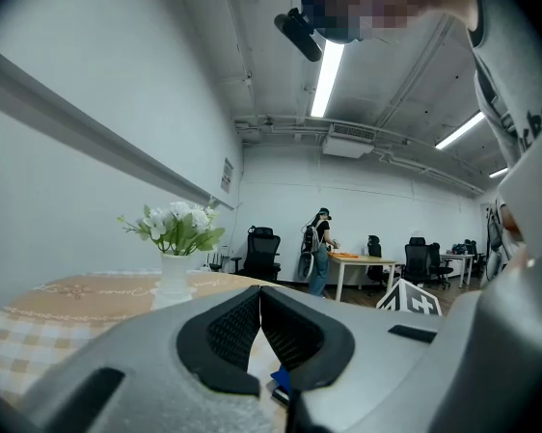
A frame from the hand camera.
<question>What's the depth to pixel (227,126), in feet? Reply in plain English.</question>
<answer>Its depth is about 7.2 feet.</answer>
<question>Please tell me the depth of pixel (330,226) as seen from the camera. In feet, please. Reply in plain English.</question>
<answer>The camera is 9.7 feet from pixel (330,226).</answer>
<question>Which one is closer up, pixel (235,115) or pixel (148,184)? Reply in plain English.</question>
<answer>Closer: pixel (148,184)</answer>
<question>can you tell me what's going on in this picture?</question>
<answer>it's a wide-angle gripper view of a white room with a flower vase on a cloth-covered table, and a person standing at another table near some black office chairs in the background.</answer>
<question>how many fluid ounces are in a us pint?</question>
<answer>16 fluid ounces</answer>
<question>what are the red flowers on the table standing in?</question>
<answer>the flowers are white, and they're in a white vase</answer>
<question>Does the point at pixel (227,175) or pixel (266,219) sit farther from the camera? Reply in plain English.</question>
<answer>Farther: pixel (266,219)</answer>
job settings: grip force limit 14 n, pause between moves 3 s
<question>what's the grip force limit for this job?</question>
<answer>the grip force limit is 14 n.</answer>
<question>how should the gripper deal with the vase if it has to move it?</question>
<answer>grip it gently around the body and keep it upright so it doesn't tip or spill the flowers.</answer>
